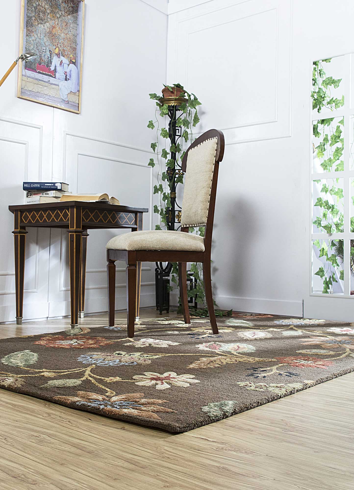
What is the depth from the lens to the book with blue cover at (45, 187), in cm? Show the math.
Edge pixels: (22, 186), (68, 187)
Actual span across the view ≈ 25.1 cm
Span in the image = √((68 - 22)² + (187 - 186)²) = 46 px
Focal length ≈ 490 px
Depth = focal length · actual span / span in the image = 490 · 25.1 / 46 = 267.4 cm
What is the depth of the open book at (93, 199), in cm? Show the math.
Edge pixels: (60, 196), (118, 200)
Actual span across the view ≈ 29.9 cm
Span in the image = √((118 - 60)² + (200 - 196)²) = 58 px
Depth = focal length · actual span / span in the image = 490 · 29.9 / 58 = 252.6 cm
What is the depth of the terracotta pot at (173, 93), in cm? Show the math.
Edge pixels: (161, 92), (183, 91)
Actual span across the view ≈ 15.1 cm
Span in the image = √((183 - 161)² + (92 - 91)²) = 22 px
Depth = focal length · actual span / span in the image = 490 · 15.1 / 22 = 336.3 cm
